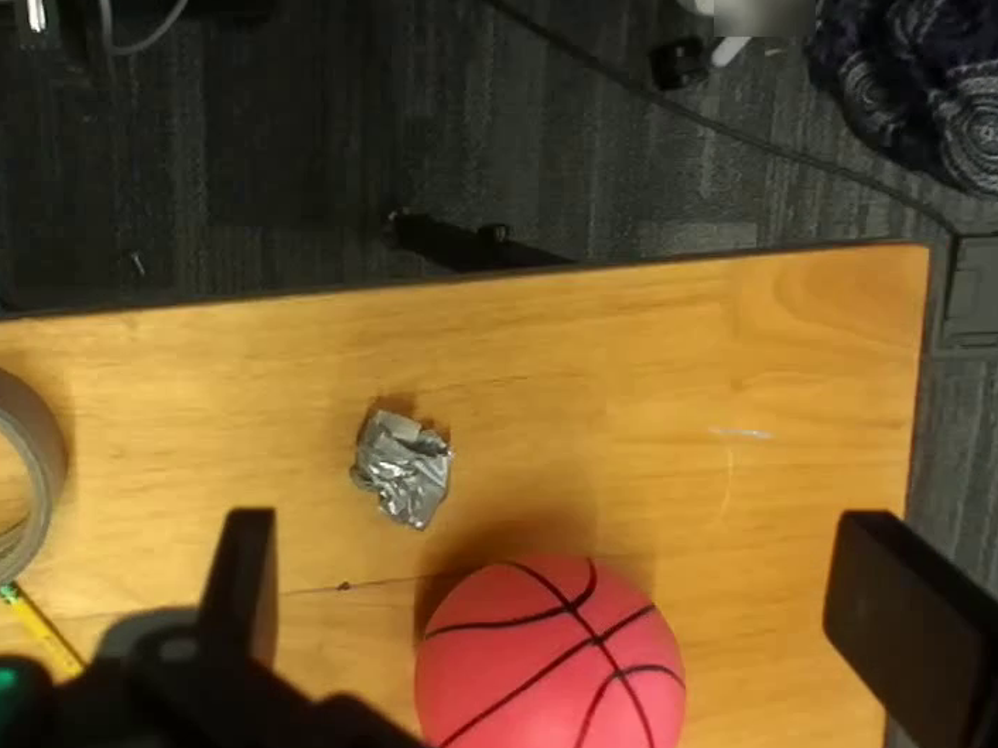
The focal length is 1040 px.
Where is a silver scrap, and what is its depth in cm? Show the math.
Position in the image: (404, 454)
Edges: (356, 446), (446, 491)
Size in the image = √((446 − 356)² + (491 − 446)²) = 101 px
Real size ≈ 4.6 cm
Depth = focal length × real size ÷ size in the image = 1040 × 4.6 ÷ 101 = 47.4 cm
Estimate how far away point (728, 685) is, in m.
0.55
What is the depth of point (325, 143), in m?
1.38
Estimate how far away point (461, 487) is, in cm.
49.0
